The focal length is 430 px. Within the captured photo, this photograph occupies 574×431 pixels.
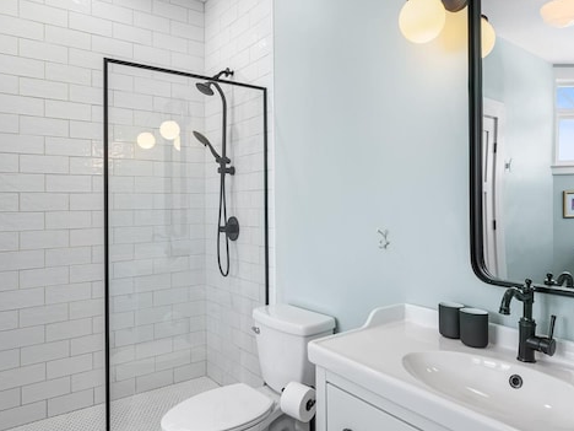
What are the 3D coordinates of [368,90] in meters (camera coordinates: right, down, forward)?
(0.35, -0.53, 1.80)

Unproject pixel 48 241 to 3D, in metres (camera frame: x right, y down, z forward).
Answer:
(-1.42, 0.15, 2.68)

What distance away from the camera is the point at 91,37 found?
279 cm

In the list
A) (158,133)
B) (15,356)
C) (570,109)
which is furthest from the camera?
(15,356)

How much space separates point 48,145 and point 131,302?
1.23 meters

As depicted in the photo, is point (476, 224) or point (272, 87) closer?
point (476, 224)

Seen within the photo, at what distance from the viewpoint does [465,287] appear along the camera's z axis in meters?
1.44

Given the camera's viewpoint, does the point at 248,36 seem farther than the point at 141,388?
Yes

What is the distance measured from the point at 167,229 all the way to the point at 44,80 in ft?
4.31

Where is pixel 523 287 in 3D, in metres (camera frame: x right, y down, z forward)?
(0.67, 0.21, 1.21)

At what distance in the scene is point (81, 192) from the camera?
2780 mm

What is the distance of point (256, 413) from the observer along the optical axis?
69.1 inches

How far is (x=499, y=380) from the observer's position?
45.7 inches

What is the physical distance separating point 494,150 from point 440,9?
1.66 feet

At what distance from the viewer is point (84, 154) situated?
9.16 ft

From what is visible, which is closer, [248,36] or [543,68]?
[543,68]

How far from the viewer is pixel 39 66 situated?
2.65 metres

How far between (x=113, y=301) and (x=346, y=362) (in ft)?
4.25

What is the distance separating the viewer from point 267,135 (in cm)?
249

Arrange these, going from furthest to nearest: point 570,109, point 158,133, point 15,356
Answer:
1. point 15,356
2. point 158,133
3. point 570,109

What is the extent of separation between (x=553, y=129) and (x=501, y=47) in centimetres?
33

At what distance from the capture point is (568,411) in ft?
3.29

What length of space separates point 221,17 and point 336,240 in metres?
1.90
